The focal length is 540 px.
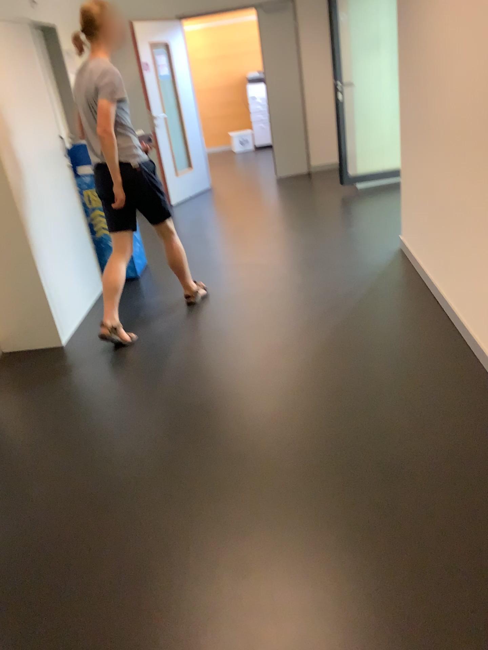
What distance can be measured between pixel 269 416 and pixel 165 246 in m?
1.51

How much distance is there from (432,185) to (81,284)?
2405mm

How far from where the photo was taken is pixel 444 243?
2848 millimetres

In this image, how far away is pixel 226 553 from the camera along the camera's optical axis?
1.79m

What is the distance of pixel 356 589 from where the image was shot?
160 cm

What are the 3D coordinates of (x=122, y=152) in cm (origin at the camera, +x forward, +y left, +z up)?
(304, 69, 96)

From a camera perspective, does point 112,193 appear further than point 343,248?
No

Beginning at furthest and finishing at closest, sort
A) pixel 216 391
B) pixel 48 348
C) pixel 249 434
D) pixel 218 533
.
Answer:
pixel 48 348
pixel 216 391
pixel 249 434
pixel 218 533

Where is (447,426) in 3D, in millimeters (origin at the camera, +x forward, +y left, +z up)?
(2193, -820, -420)

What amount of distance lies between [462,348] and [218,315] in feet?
4.89

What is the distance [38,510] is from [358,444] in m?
1.29

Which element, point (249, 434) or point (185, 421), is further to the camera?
point (185, 421)

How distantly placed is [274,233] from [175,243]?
158 cm

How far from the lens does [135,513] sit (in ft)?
6.63

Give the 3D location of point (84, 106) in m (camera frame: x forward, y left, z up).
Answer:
(3.02, 0.90, 1.21)

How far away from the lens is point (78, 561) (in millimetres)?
1854

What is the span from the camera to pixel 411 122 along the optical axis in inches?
131

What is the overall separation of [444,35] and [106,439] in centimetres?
242

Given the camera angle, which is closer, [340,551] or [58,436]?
[340,551]

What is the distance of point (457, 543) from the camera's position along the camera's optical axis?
66.8 inches

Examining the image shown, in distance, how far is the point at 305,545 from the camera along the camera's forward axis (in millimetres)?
1771

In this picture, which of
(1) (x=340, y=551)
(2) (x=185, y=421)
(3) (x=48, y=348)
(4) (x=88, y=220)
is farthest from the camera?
(4) (x=88, y=220)

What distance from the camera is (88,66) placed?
9.68 ft
